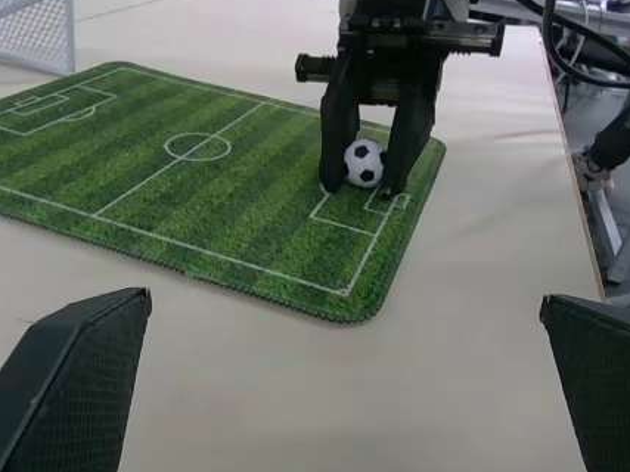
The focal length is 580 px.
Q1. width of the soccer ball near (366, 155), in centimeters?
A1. About 1.8 cm.

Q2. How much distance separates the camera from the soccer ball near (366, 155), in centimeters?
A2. About 26.7 cm.

